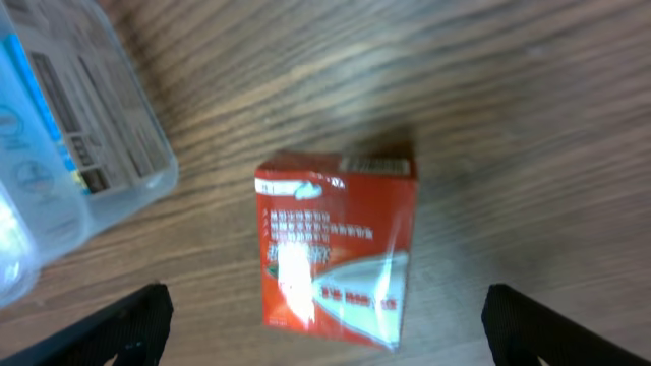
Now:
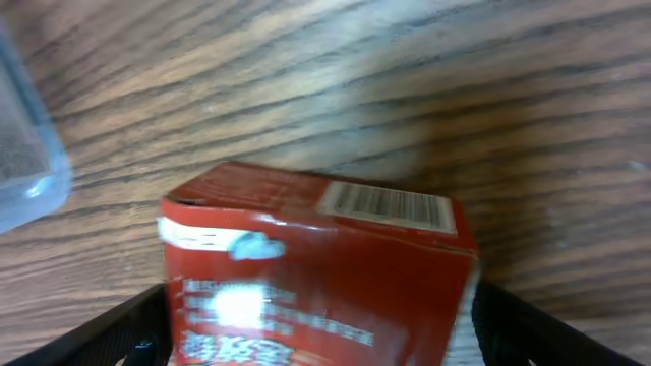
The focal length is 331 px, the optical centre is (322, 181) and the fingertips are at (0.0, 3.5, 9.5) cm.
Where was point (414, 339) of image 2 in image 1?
[393, 230]
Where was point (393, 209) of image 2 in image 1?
[377, 166]
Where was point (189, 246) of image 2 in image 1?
[272, 194]
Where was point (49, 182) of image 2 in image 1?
[162, 176]
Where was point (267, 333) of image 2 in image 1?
[315, 241]
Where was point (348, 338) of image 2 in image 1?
[359, 236]
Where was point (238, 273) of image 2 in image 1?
[298, 206]
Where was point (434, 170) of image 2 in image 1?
[401, 145]
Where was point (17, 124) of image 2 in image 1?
[154, 139]
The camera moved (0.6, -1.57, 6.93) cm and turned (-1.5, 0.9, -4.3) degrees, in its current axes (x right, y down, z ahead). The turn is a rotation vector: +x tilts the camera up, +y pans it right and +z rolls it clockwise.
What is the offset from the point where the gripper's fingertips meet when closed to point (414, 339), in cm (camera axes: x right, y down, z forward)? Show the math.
Same point in image 1: (393, 230)
Lens distortion: small
Without the rotation = (393, 230) rotated by (1.5, -0.9, 4.3) degrees = (384, 226)
Shift in y = 226 - 339 = -113 px
Pixels from centre = 226 - 181 = 45 px
Depth = (focal length × move down - pixels from centre × move ahead) / shift = (331 × (-1.57) - 45 × 6.93) / (-113) = (-519.67 - 311.85) / (-113) = -831.52 / (-113) = 7.4 cm
Right of the camera = (x - centre x) × depth / focal length = (414 - 322) × 7.4 / 331 = 2.1 cm
Down from the camera = (y - centre y) × depth / focal length = (339 - 181) × 7.4 / 331 = 3.5 cm
Offset = (right, down, depth) - fingertips = (2.1, 3.5, 7.4) - (0.0, 3.5, 9.5) = (2.1, 0.0, -2.1) cm
Between the fingers? maybe
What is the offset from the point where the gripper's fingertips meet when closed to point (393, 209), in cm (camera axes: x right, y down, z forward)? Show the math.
Same point in image 1: (377, 166)
Lens distortion: small
Without the rotation = (377, 166) rotated by (1.5, -0.9, 4.3) degrees = (373, 161)
Shift in y = 161 - 209 = -48 px
Pixels from centre = 161 - 181 = -20 px
Depth = (focal length × move down - pixels from centre × move ahead) / shift = (331 × (-1.57) - (-20) × 6.93) / (-48) = (-519.67 - (-138.6)) / (-48) = -381.07 / (-48) = 7.9 cm
Right of the camera = (x - centre x) × depth / focal length = (393 - 322) × 7.9 / 331 = 1.7 cm
Down from the camera = (y - centre y) × depth / focal length = (209 - 181) × 7.9 / 331 = 0.7 cm
Offset = (right, down, depth) - fingertips = (1.7, 0.7, 7.9) - (0.0, 3.5, 9.5) = (1.7, -2.8, -1.6) cm
Between the fingers? no
